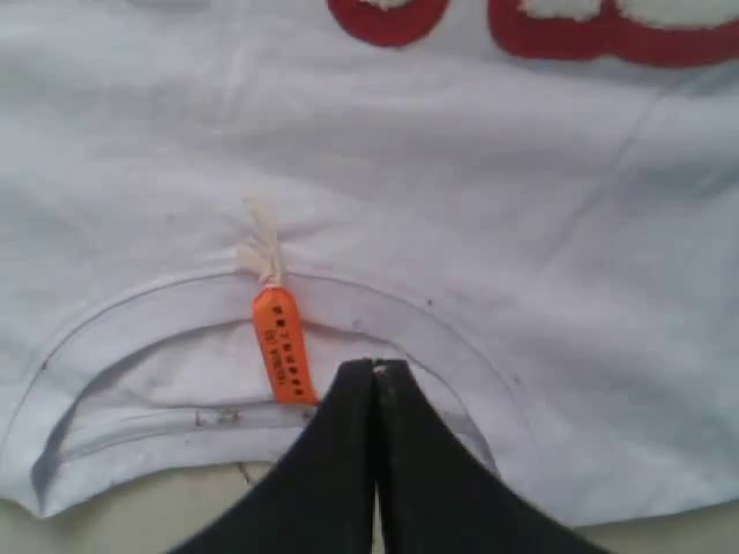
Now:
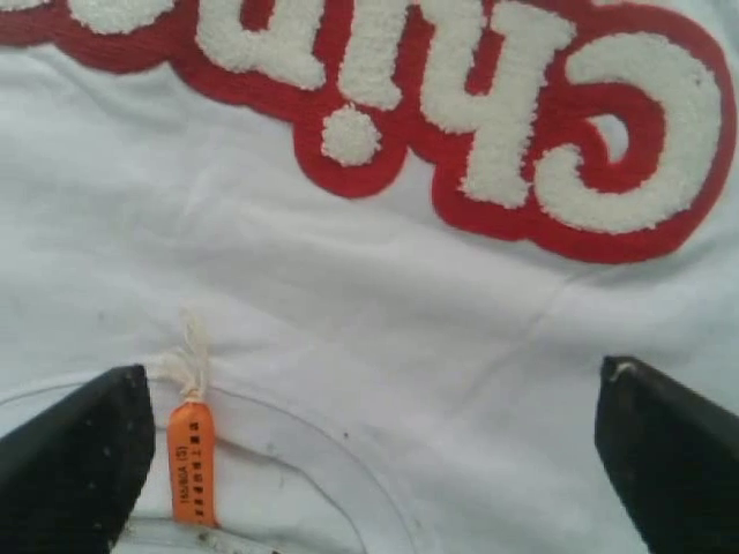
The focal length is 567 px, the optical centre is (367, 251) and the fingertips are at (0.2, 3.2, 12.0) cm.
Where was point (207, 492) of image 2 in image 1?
[302, 371]
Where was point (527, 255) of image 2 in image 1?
[608, 74]
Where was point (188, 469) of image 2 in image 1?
[280, 351]
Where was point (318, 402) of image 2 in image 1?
[396, 273]
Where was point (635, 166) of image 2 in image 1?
out of view
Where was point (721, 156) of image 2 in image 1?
out of view
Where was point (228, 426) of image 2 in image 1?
[311, 308]
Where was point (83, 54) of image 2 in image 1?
out of view
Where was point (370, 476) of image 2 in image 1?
[460, 339]
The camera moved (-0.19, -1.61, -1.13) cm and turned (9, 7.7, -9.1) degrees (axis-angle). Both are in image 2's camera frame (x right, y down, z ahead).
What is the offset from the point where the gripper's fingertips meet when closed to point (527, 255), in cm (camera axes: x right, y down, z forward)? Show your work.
Same point in image 1: (608, 74)
Lens distortion: small
Without the rotation = (608, 74) rotated by (-9, -7.7, 9.1) degrees = (533, 205)
Parallax in y = 205 - 255 = -50 px
Pixels from centre = 205 - 251 = -46 px
Depth = (focal length * move down - pixels from centre * move ahead) / parallax = (567 * (-1.61) - (-46) * (-1.13)) / (-50) = (-912.87 - 51.98) / (-50) = -964.85 / (-50) = 19.3 cm
Right of the camera = (x - centre x) * depth / focal length = (527 - 367) * 19.3 / 567 = 5.4 cm
Down from the camera = (y - centre y) * depth / focal length = (255 - 251) * 19.3 / 567 = 0.1 cm
From the fingertips = (right, down, depth) - fingertips = (5.4, 0.1, 19.3) - (0.2, 3.2, 12.0) = (5.2, -3.1, 7.3) cm
Would the fingertips close on that exact spot? no
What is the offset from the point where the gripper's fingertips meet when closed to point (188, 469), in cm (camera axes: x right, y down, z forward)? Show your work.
Same point in image 1: (280, 351)
Lens distortion: small
Without the rotation = (280, 351) rotated by (-9, -7.7, 9.1) degrees = (171, 428)
Parallax in y = 428 - 469 = -41 px
Pixels from centre = 428 - 251 = 177 px
Depth = (focal length * move down - pixels from centre * move ahead) / parallax = (567 * (-1.61) - 177 * (-1.13)) / (-41) = (-912.87 - (-200.01)) / (-41) = -712.86 / (-41) = 17.4 cm
Right of the camera = (x - centre x) * depth / focal length = (188 - 367) * 17.4 / 567 = -5.5 cm
Down from the camera = (y - centre y) * depth / focal length = (469 - 251) * 17.4 / 567 = 6.7 cm
From the fingertips = (right, down, depth) - fingertips = (-5.5, 6.7, 17.4) - (0.2, 3.2, 12.0) = (-5.7, 3.5, 5.4) cm
Would the fingertips close on that exact spot? no
